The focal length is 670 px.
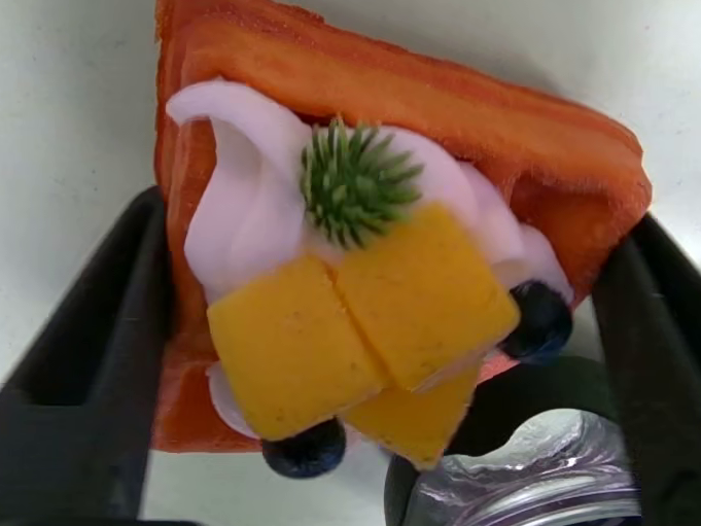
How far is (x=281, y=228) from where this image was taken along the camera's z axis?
84 mm

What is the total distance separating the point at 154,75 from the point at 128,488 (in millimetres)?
75

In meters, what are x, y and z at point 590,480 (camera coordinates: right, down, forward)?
(0.043, 0.039, 0.125)

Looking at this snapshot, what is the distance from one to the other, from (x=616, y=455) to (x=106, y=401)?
0.096 meters

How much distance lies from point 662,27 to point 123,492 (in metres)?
0.121

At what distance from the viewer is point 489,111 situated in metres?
0.096

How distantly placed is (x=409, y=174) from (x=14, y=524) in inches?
2.21

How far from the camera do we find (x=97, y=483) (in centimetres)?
6.7

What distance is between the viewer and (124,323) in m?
0.085

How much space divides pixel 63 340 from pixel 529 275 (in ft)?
0.209

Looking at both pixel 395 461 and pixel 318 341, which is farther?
pixel 395 461

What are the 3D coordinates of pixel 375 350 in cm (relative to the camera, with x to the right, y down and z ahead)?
(0.3, 1.1, 8.3)

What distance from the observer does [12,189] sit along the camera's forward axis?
0.427 feet

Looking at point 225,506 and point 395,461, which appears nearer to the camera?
point 395,461

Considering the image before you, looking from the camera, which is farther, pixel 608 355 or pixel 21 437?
pixel 608 355

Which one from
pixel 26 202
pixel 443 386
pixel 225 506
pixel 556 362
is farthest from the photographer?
pixel 225 506

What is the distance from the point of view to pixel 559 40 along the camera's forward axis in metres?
0.125

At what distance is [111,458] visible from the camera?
0.071 m

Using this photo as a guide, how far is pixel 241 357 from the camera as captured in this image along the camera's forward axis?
83 mm

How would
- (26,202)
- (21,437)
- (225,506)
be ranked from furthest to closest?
(225,506) > (26,202) > (21,437)

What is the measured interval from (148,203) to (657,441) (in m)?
0.080

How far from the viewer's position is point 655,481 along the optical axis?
8.6 centimetres

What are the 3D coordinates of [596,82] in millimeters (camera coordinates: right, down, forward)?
(48, -35, 131)
